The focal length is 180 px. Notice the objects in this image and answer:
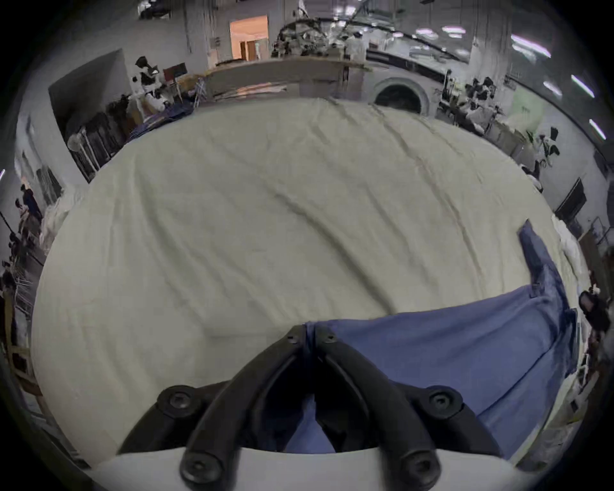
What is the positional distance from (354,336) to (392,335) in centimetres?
3.1

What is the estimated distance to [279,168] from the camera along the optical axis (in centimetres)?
23.6

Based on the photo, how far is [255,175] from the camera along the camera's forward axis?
0.227 metres

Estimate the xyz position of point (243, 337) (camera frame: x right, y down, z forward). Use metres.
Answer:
(-0.050, 0.073, 0.127)

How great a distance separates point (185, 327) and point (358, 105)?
2.360 ft

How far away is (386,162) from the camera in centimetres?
26.5

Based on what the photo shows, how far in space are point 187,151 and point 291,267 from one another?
31.9 centimetres

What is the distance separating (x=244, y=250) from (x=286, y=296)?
0.199ft

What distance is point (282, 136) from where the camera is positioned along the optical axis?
0.297 m

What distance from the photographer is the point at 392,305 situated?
146 mm

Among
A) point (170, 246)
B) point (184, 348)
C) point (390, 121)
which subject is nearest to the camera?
point (184, 348)

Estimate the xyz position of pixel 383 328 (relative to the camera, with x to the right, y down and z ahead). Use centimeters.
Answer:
(5.8, 6.2, 12.1)

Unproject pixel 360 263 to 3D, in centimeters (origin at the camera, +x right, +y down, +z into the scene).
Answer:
(5.0, 1.7, 16.6)

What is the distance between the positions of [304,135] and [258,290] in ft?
0.955

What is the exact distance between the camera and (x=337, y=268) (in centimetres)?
16.2

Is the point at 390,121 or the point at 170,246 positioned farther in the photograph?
the point at 390,121

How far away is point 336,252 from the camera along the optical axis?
0.171 meters

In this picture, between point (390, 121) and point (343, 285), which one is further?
point (390, 121)

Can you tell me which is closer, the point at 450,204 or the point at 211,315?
the point at 211,315

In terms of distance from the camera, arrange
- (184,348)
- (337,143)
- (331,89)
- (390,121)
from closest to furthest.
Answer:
1. (184,348)
2. (337,143)
3. (390,121)
4. (331,89)

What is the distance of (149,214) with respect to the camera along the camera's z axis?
19.0cm

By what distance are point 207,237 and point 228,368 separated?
0.128m

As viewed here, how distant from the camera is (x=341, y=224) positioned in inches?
7.41
